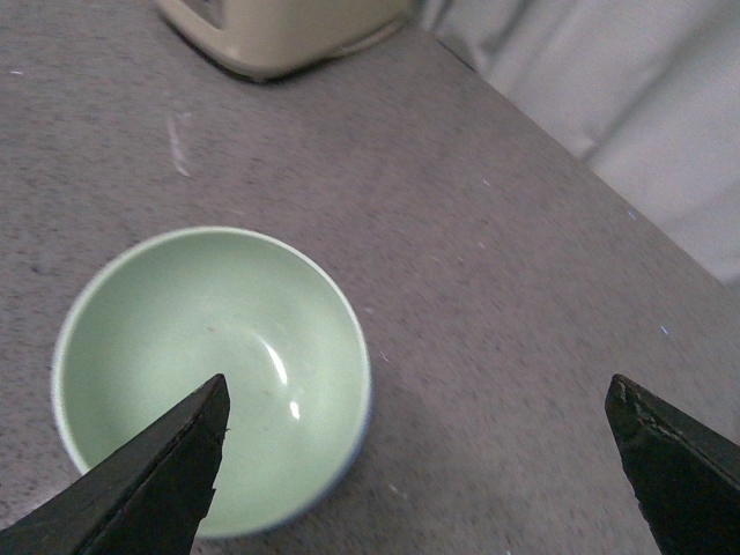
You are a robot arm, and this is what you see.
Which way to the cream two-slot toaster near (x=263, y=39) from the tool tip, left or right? left
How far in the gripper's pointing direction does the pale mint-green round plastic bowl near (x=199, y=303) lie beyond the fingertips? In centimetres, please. 14.5 centimetres
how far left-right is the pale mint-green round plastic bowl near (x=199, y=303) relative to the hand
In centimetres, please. left by 10.6 centimetres
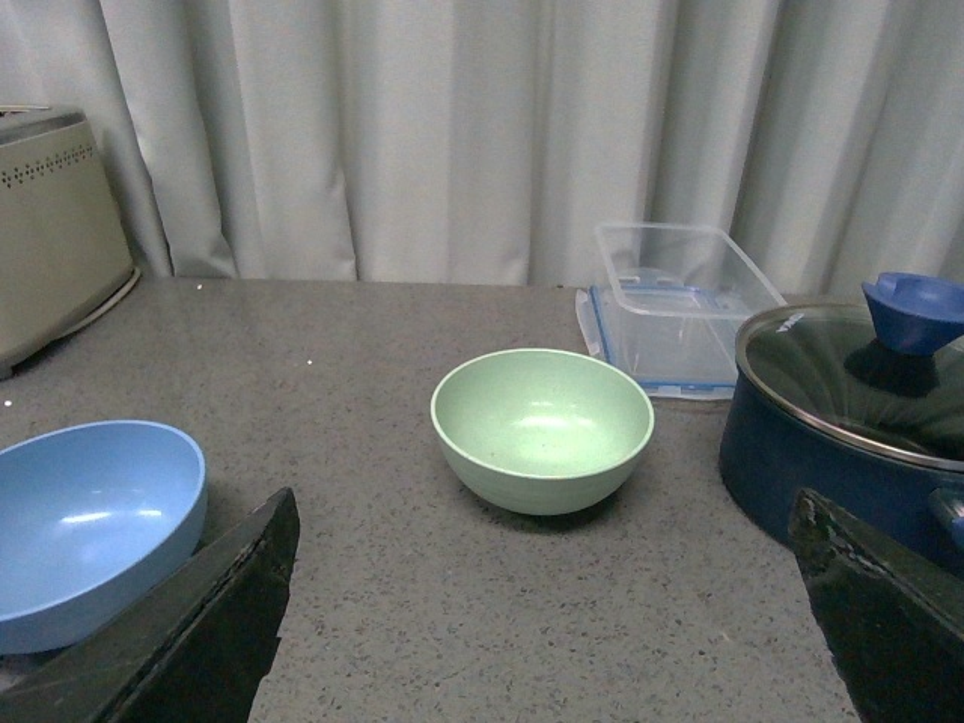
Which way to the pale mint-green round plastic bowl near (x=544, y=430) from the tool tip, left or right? right
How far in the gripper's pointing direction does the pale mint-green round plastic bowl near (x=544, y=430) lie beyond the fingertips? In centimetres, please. 27.8 centimetres
